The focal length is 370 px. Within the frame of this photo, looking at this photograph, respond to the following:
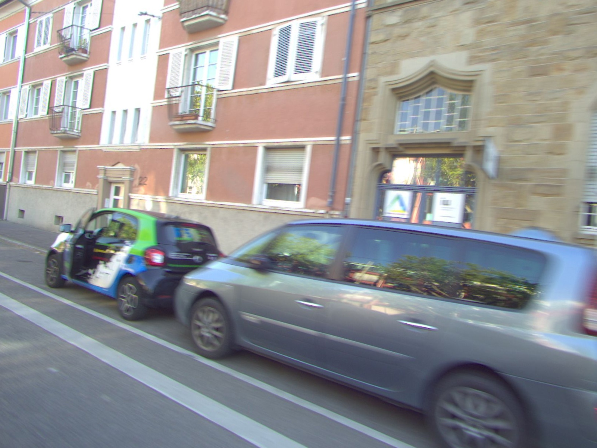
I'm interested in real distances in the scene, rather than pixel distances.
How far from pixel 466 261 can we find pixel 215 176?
9.20 metres

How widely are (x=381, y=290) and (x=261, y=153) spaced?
7.54 meters

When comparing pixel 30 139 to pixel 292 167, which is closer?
pixel 292 167

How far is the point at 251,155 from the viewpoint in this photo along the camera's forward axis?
10.3 meters

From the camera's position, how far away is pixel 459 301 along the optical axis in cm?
277

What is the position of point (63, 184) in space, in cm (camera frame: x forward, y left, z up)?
(1692, 1028, 165)

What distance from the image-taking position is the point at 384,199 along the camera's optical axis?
30.9 feet

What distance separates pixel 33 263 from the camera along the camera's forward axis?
9.33 metres

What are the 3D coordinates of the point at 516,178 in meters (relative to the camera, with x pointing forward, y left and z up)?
(6.49, -3.97, 0.80)

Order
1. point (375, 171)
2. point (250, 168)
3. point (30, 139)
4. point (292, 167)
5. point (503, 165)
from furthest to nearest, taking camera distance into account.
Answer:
point (30, 139), point (250, 168), point (292, 167), point (375, 171), point (503, 165)

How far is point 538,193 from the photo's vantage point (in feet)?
20.5

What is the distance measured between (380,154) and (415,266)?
18.8 feet

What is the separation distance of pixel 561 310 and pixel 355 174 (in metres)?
6.23

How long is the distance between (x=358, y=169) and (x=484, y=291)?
5.93 meters

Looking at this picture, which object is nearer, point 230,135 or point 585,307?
point 585,307

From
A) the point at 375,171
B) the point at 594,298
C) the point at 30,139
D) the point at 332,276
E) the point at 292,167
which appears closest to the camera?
the point at 594,298

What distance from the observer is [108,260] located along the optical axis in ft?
18.9

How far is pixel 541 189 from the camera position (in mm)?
6240

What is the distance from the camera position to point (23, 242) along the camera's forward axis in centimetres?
1278

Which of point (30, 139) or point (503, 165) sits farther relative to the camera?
point (30, 139)

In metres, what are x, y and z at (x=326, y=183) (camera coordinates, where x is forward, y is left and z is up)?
(8.81, -0.68, 0.92)

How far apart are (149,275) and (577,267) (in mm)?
4909

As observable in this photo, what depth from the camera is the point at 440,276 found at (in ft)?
8.90
